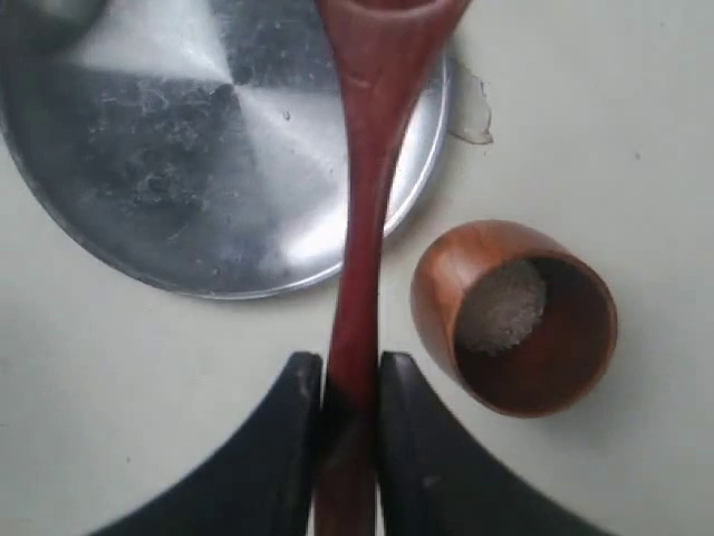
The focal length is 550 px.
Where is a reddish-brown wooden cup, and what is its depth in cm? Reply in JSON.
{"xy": [539, 376], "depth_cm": 24.1}
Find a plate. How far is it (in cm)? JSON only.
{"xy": [176, 139], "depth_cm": 26.4}
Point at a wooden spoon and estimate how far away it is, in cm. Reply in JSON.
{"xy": [387, 44], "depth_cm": 9.4}
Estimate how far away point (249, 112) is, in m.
0.26
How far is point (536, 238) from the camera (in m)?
0.22
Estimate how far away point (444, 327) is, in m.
0.21
